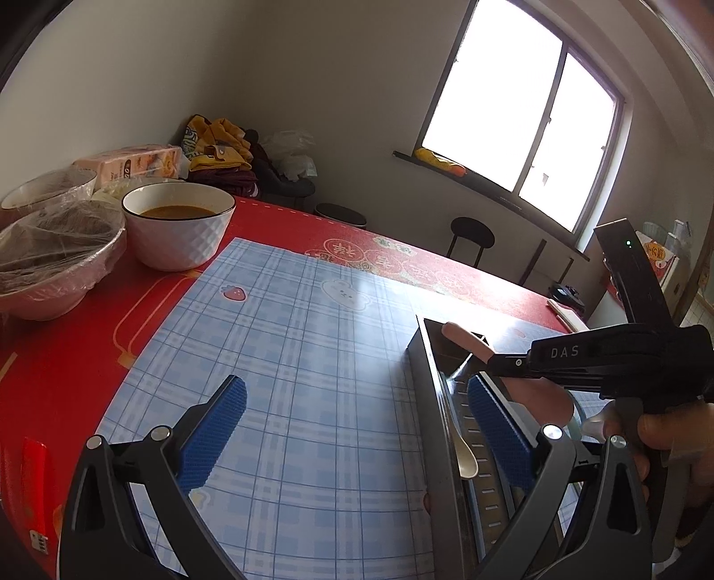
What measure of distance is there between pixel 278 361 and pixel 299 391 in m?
0.03

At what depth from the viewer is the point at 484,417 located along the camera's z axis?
9.2 cm

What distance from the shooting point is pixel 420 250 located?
599 mm

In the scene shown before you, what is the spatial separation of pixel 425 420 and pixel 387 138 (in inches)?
47.05

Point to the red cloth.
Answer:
(67, 357)

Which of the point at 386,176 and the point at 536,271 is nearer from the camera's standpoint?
the point at 386,176

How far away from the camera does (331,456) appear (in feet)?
0.54

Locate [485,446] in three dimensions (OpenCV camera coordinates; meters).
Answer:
(0.118, 0.135, 0.202)

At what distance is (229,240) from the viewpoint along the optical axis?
0.36m

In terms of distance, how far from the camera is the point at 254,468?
13.8 centimetres

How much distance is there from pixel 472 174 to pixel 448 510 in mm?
1495

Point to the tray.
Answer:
(431, 357)

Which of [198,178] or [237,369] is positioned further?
[198,178]

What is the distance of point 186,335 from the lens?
0.20m

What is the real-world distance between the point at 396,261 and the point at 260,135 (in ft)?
3.19

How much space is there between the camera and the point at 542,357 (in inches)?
4.99

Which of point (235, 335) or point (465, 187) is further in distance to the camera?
point (465, 187)

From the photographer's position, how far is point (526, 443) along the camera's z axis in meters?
0.06

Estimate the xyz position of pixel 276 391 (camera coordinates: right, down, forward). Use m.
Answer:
(-0.060, 0.072, 0.194)

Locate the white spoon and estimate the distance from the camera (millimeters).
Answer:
[464,459], 177 millimeters

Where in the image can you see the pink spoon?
(466, 341)
